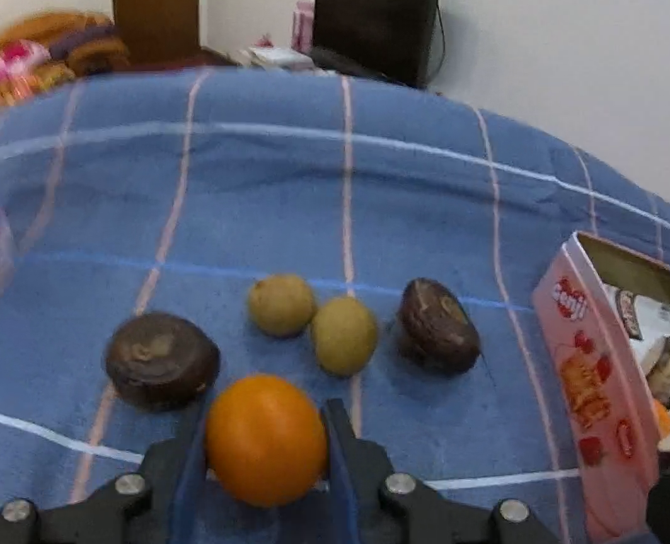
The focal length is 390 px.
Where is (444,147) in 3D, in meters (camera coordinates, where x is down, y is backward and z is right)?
(-0.075, -0.218, 0.067)

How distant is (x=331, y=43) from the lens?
1666mm

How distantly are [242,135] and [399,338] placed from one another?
0.137m

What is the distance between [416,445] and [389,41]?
5.301 ft

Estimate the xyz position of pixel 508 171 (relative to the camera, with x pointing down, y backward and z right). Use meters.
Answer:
(-0.065, -0.222, 0.112)

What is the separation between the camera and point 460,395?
149mm

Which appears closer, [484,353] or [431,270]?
[484,353]

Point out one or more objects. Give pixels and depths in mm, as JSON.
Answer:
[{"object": "blue checked cloth", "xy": [340, 187], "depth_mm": 208}, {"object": "orange", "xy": [265, 440], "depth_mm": 91}]

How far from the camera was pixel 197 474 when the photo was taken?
3.30 inches

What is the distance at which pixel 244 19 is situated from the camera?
2667 mm

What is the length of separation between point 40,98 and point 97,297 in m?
0.191

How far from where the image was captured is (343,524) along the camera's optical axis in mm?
74

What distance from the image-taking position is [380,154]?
0.694 feet

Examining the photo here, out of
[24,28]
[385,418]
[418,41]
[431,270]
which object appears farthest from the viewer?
[24,28]

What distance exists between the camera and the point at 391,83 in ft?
4.708

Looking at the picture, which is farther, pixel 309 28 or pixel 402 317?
pixel 309 28

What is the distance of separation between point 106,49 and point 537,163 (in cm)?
310.7

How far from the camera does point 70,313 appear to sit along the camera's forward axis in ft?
0.455
